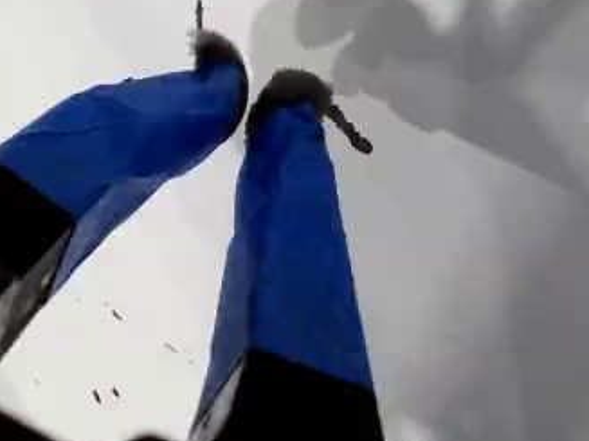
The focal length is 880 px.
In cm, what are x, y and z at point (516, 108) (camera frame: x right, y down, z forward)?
(3.4, -1.7, 13.9)

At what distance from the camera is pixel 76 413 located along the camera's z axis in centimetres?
28.4

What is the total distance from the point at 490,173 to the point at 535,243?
0.014m

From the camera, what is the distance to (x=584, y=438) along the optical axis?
0.534 ft

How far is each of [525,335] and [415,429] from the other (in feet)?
0.132

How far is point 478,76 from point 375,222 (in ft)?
0.127

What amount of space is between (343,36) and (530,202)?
42 mm

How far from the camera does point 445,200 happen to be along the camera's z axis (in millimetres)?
156

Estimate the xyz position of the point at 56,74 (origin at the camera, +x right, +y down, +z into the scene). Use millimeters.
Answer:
(-57, -35, 208)

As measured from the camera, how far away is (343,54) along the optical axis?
6.04 inches

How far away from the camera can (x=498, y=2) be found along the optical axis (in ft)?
0.433

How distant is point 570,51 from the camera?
129mm

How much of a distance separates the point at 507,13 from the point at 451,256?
1.87 inches

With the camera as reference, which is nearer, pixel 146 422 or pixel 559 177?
pixel 559 177

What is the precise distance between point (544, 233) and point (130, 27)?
94mm

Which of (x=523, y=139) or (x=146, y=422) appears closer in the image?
(x=523, y=139)

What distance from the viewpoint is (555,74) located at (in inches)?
5.20

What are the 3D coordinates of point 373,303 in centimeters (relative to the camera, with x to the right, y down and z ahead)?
(1.6, 1.7, 17.8)

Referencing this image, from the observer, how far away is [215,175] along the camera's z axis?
196 millimetres

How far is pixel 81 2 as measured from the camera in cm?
19.0
